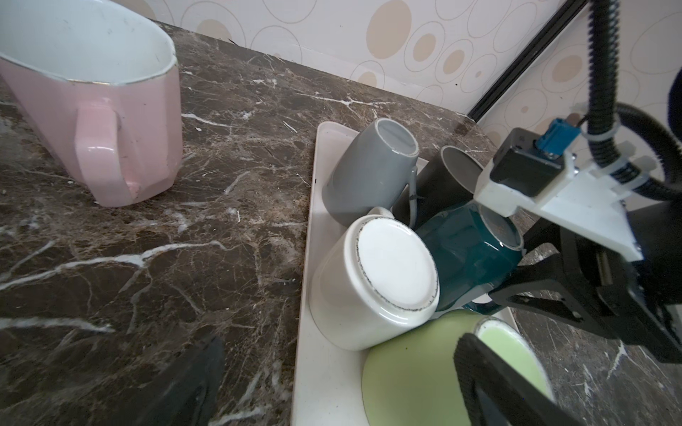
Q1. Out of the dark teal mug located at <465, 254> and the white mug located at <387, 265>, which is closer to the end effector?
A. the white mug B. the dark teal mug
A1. A

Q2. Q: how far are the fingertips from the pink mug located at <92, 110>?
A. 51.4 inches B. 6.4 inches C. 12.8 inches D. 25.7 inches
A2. B

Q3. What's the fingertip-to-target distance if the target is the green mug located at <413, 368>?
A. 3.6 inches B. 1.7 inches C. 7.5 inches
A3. A

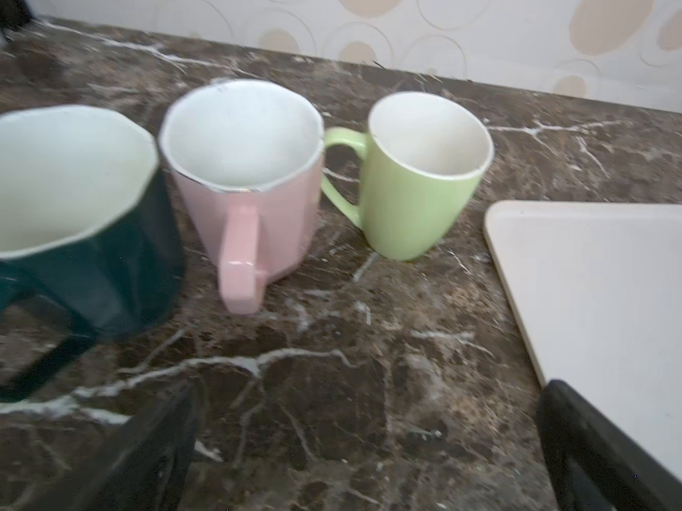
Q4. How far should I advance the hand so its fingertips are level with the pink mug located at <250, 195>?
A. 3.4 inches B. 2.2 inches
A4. A

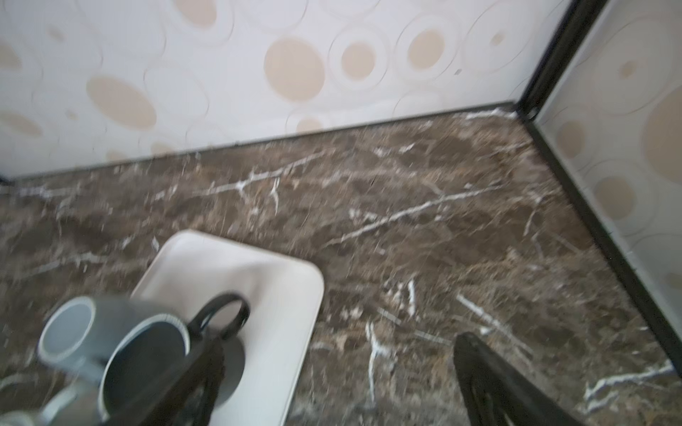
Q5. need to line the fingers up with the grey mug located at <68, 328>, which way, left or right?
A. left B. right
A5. A

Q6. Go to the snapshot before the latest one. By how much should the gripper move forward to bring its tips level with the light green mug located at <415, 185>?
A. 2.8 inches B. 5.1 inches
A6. B

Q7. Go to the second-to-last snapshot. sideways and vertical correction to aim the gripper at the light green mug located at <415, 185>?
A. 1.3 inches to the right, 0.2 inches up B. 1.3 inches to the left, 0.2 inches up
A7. A

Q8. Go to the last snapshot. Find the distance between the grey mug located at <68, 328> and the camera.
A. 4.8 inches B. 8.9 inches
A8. B

